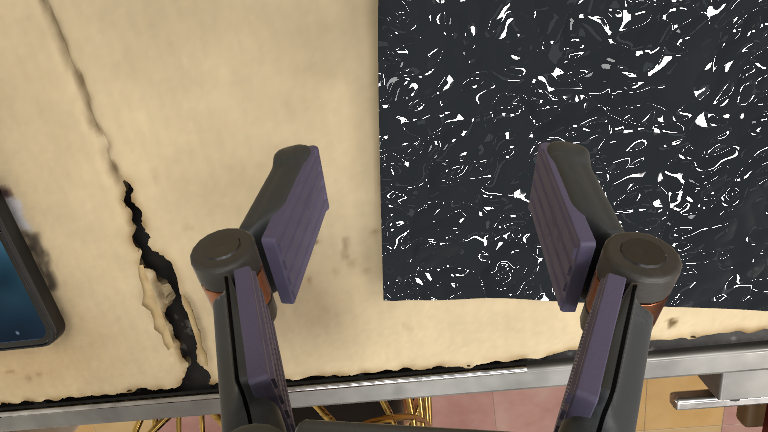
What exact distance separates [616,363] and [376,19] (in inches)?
6.15

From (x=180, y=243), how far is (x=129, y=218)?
0.028 metres

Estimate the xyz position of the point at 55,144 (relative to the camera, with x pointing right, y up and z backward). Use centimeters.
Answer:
(-15.5, 3.4, -21.2)

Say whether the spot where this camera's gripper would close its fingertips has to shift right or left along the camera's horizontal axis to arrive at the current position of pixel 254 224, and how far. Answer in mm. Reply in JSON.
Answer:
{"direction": "left", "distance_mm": 44}

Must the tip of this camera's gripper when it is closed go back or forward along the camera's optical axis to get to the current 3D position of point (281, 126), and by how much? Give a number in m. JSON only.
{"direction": "forward", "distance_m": 0.066}

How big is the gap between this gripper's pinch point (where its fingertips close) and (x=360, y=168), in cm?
7.7

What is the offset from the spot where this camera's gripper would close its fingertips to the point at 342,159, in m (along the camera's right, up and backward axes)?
(-0.031, 0.020, -0.070)

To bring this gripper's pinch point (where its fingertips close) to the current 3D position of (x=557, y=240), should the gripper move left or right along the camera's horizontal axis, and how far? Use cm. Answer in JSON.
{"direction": "right", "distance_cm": 3.1}

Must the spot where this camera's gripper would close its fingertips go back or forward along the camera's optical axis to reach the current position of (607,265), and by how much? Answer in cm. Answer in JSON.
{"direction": "back", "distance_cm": 4.2}

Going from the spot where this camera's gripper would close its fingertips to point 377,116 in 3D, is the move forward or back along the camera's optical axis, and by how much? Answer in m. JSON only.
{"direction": "forward", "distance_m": 0.062}

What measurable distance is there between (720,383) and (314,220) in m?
0.285

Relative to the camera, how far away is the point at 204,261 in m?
0.101

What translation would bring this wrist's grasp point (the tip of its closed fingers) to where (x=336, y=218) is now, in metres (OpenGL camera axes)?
(-0.035, -0.007, -0.081)

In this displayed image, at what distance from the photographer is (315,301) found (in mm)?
235

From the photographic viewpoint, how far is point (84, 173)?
21.6cm

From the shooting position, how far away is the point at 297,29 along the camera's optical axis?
18.7 centimetres

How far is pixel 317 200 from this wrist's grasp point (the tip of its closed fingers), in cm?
3.3

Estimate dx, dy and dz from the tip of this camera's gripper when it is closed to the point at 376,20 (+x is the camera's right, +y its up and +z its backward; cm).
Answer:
(-1.6, 7.4, -4.8)

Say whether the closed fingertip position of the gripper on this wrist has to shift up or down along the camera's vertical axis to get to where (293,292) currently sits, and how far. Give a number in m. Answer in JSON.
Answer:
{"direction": "down", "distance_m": 0.027}

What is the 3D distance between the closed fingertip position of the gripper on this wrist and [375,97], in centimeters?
7.6
